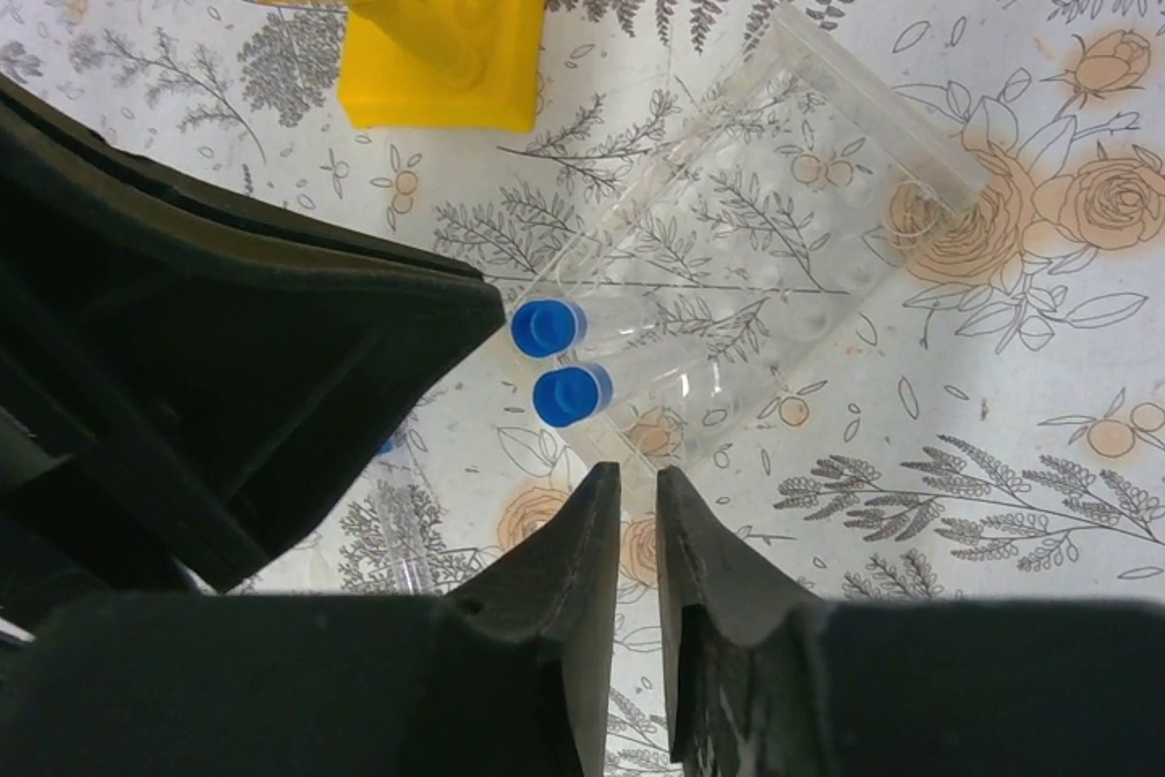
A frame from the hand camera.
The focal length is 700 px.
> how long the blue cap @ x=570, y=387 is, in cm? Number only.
1.9
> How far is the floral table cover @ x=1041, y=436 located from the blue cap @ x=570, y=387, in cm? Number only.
14.1
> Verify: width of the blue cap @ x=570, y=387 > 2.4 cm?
no
